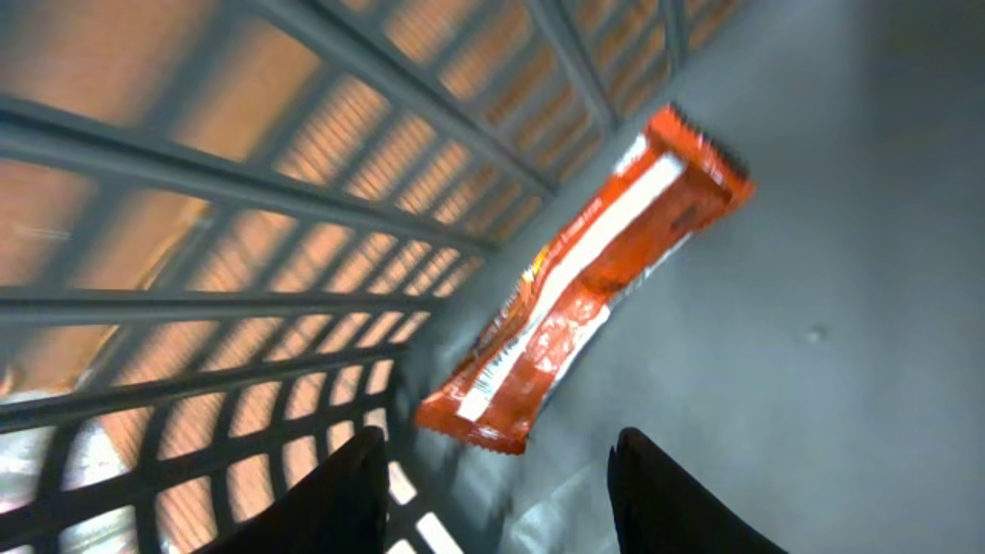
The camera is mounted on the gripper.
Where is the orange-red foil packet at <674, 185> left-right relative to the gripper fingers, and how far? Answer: 72 mm right.
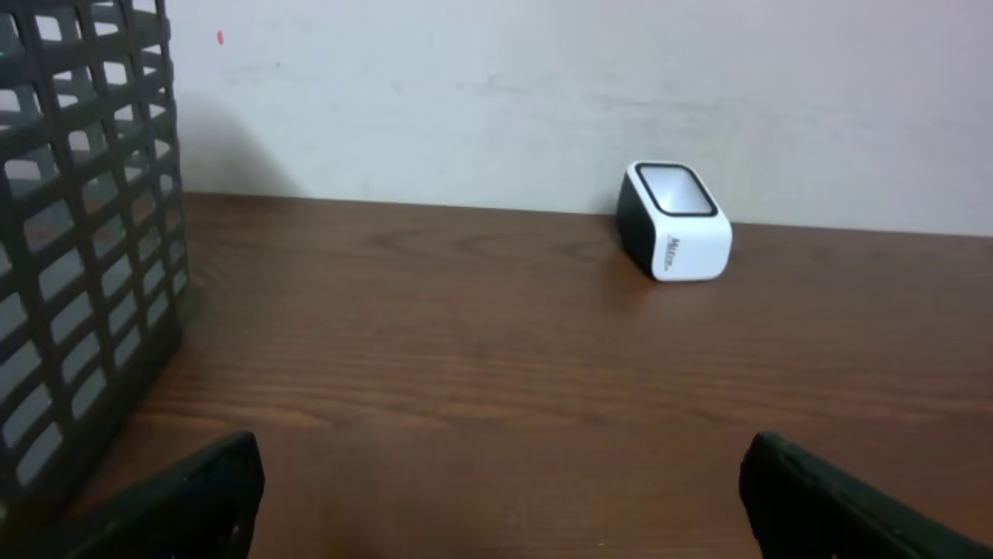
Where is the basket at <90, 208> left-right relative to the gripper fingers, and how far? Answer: 186 mm left.
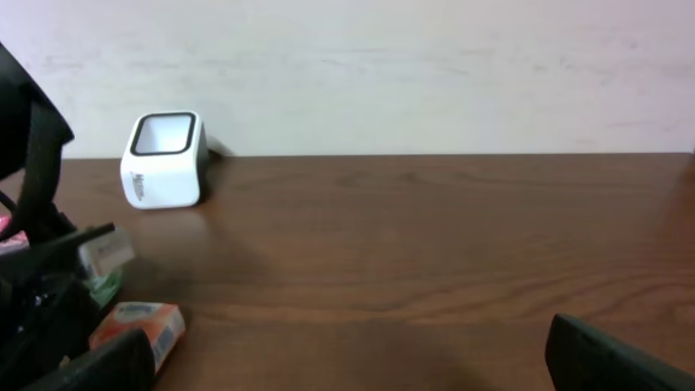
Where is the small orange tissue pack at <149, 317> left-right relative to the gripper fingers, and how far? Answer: 145 mm left.
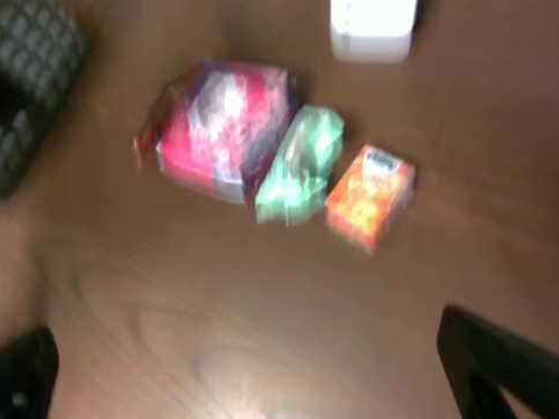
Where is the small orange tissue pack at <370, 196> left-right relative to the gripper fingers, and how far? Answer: 124 mm right.
